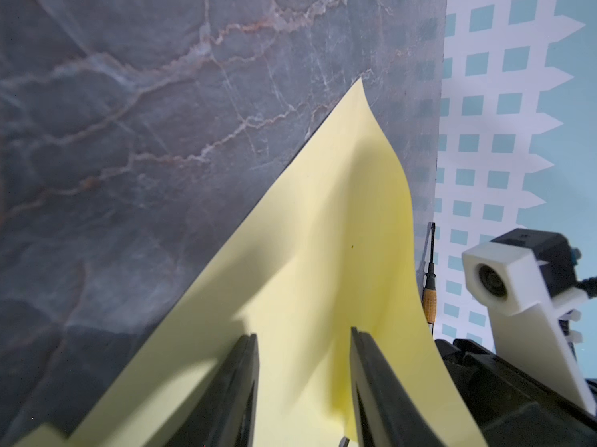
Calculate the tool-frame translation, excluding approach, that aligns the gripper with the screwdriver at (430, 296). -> 22.4 cm to the right; 25.3 cm down.
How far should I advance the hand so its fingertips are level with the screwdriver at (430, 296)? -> Approx. 27.5 cm.
